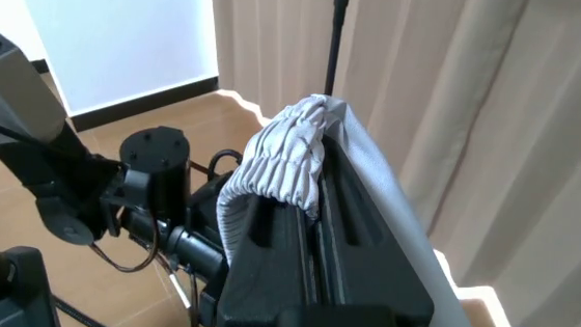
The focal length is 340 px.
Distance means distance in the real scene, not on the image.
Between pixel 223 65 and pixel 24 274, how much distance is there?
54.55 inches

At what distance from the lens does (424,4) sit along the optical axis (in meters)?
0.79

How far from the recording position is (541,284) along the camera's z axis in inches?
33.14

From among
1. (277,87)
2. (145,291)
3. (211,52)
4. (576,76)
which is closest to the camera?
(576,76)

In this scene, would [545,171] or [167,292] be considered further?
[167,292]

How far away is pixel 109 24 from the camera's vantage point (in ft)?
4.93

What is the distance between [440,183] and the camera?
961 millimetres

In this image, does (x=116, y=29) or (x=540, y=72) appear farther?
(x=116, y=29)

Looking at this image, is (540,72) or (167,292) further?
(167,292)

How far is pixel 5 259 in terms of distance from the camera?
505 millimetres

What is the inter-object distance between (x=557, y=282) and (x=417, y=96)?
1.817 feet

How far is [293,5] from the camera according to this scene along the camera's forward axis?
109.1 cm

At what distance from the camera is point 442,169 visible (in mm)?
937

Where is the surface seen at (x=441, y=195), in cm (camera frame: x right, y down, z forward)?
(43.6, 9.3, 98.2)

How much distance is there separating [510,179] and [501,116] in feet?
0.51

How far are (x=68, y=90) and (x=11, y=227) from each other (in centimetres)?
68.8

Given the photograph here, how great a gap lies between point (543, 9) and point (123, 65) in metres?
1.68

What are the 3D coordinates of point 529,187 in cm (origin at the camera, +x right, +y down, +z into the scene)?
(55.7, 5.5, 79.2)

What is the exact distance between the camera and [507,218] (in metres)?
0.86

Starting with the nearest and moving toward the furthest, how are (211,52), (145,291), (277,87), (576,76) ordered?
(576,76), (145,291), (277,87), (211,52)

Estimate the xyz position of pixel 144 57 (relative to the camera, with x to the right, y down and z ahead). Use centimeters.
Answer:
(-75.5, -54.9, 169.2)

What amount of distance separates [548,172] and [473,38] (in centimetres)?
33.7

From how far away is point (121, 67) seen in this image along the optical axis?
1.65 metres
